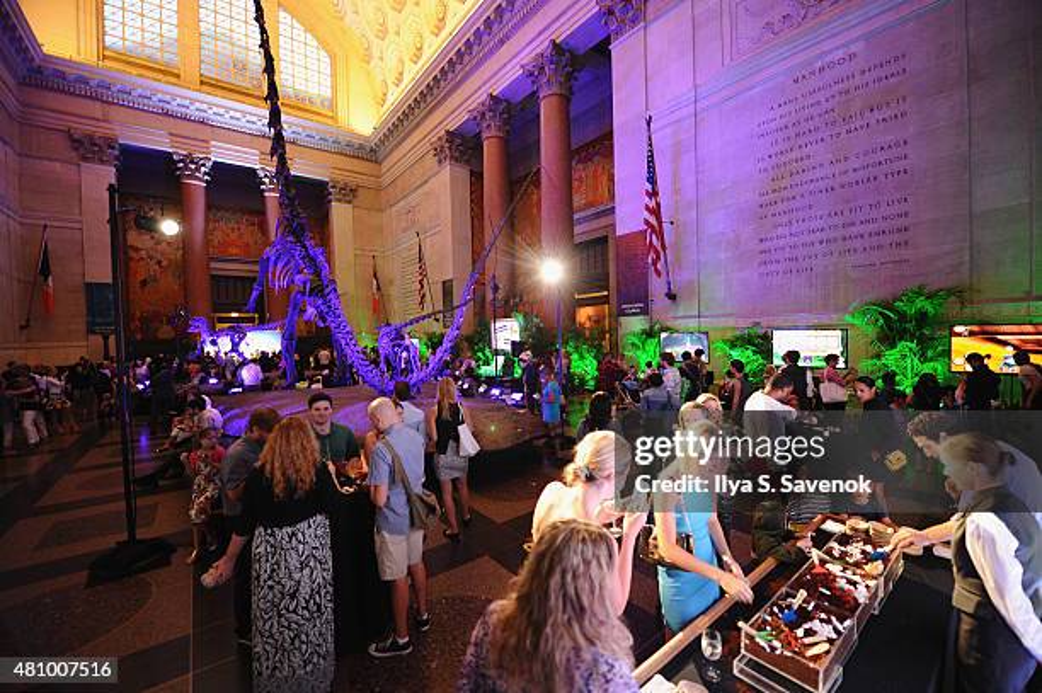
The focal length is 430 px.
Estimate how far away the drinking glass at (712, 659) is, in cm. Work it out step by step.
Edges: (711, 628), (711, 683)
Real span ≈ 24.9 cm
Span in the image = 683 - 628 = 55 px
Depth = focal length * real span / span in the image = 430 * 24.9 / 55 = 194.7 cm
